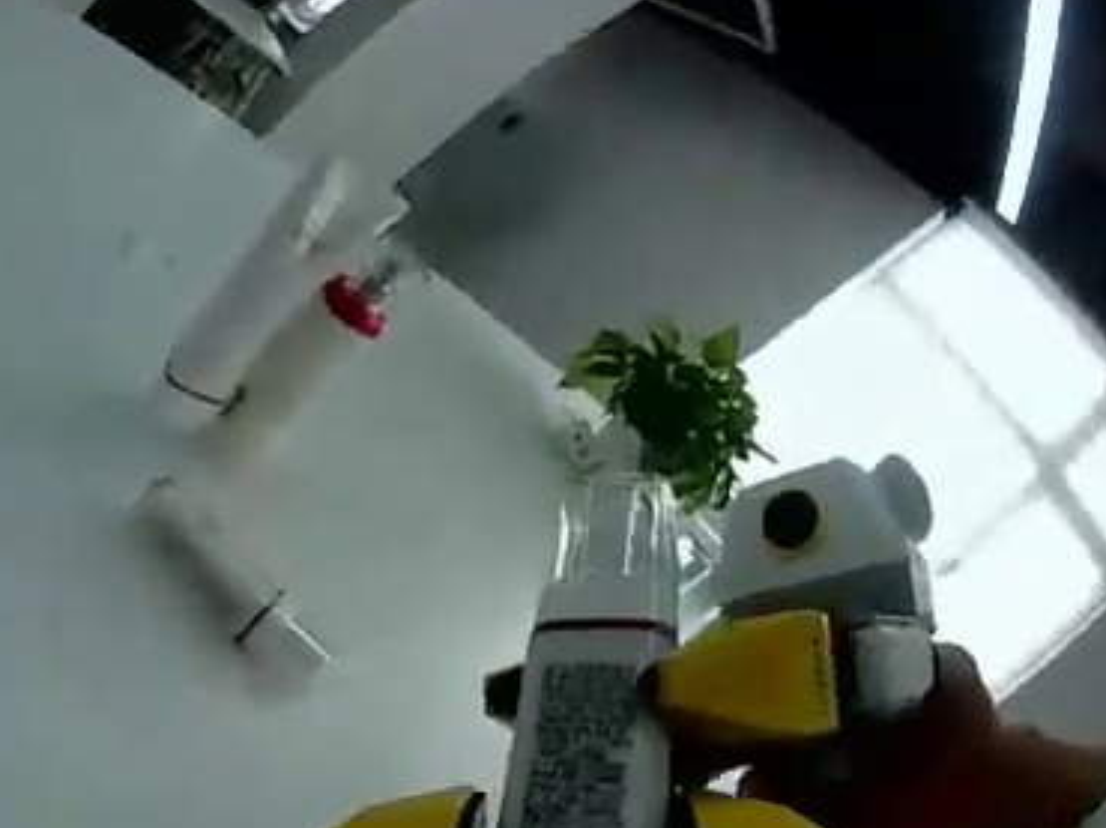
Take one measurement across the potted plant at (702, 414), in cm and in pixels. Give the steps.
True size ~ 31.7 cm
Endpoints: (626, 332), (744, 459)
Size in pixels = sqrt((744 - 626)**2 + (459 - 332)**2) = 173 px
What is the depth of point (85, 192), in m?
0.342
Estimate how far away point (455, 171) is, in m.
3.219
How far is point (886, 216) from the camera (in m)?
2.370
